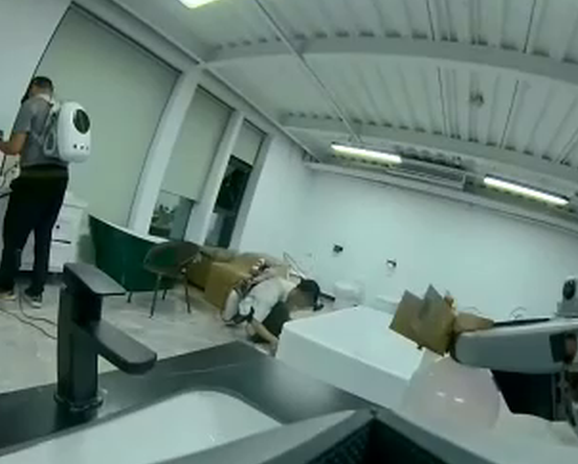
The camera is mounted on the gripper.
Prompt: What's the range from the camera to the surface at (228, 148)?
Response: 4.3 metres.

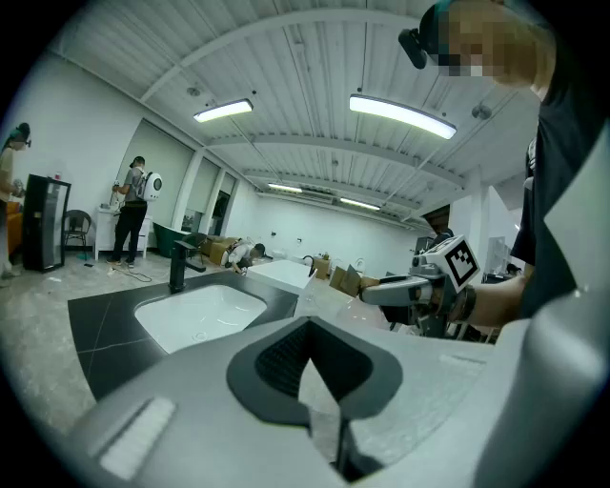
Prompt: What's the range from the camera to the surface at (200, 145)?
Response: 2.7 metres.

